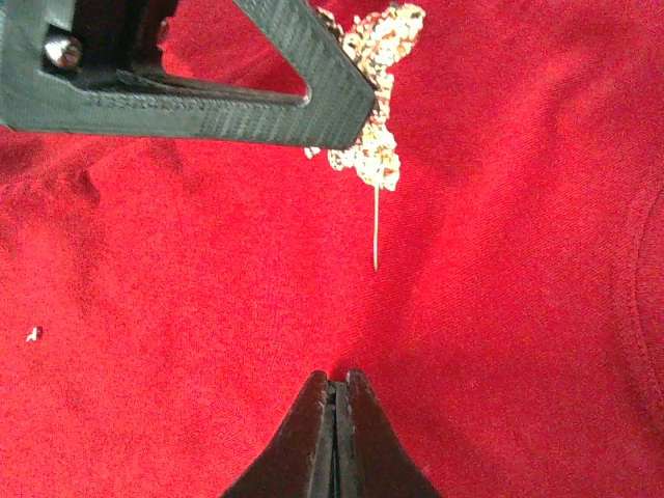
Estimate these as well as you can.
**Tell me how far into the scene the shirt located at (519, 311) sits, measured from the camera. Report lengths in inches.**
4 in.

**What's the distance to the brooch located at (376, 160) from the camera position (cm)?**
10 cm.

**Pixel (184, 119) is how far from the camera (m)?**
0.09 m.

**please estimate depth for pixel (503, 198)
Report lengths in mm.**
127 mm.

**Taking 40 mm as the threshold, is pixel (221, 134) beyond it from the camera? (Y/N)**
Y.

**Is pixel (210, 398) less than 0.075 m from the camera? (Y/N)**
N.

